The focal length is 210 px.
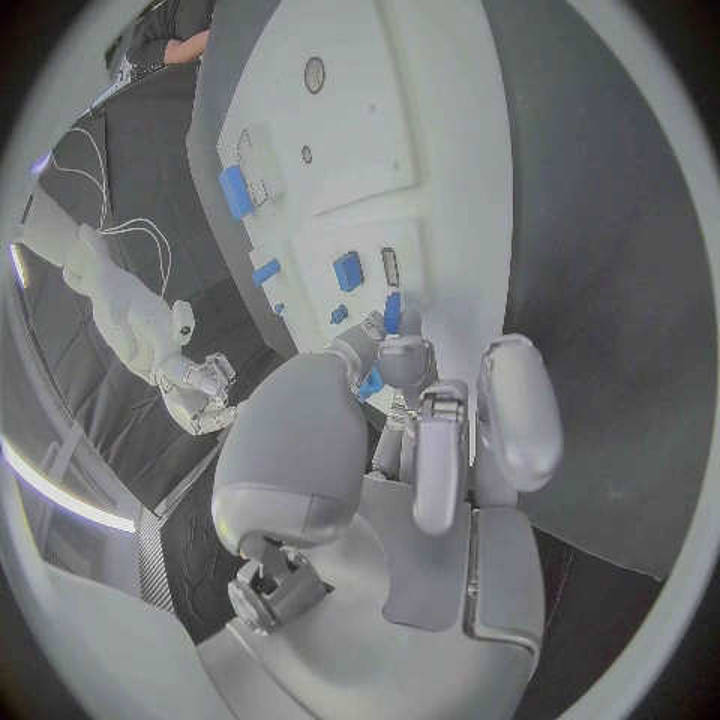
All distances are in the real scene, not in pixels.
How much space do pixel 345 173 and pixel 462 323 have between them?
0.114m

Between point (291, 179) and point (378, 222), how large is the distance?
4.15 inches

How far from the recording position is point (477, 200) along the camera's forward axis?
3.13 inches

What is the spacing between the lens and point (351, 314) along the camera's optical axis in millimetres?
214

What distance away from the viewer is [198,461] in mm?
995

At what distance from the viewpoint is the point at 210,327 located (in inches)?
37.16

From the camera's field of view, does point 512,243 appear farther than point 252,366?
No

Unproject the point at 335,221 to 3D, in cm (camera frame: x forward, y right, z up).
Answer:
(15.3, -2.3, 9.6)

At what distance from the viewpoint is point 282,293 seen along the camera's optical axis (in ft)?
0.953

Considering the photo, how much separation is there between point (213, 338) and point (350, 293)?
1.150 m

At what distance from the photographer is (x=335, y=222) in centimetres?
15.4

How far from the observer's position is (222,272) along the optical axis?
92.6 centimetres

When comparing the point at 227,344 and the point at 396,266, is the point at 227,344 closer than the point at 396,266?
No

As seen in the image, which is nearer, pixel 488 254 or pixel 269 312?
pixel 488 254

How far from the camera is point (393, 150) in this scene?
8.6 cm

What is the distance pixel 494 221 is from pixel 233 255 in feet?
1.944

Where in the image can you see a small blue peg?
(392,314)

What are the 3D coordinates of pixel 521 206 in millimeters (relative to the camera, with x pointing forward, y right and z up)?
(69, 77, 61)
